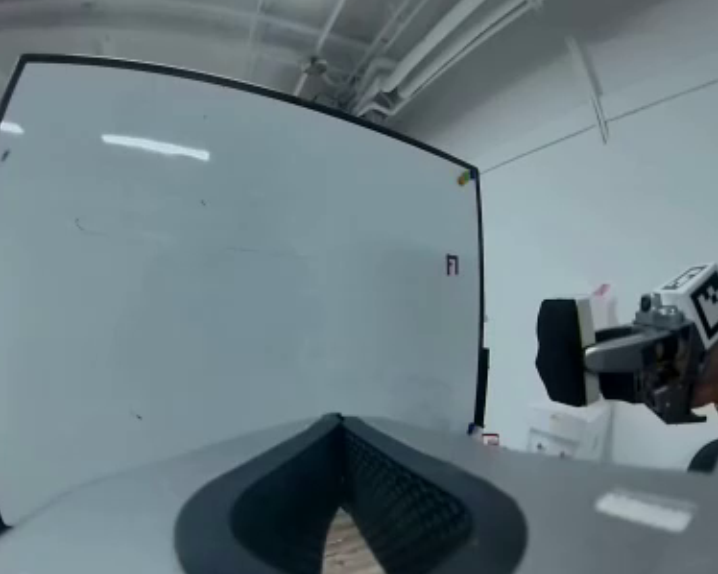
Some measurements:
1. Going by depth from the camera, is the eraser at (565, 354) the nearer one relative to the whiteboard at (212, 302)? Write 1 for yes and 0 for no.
1
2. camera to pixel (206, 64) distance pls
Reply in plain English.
Looks like 84.9 inches.
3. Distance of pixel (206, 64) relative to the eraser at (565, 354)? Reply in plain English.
Looks like 133.0 inches.
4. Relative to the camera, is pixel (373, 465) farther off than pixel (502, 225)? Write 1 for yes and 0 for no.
0
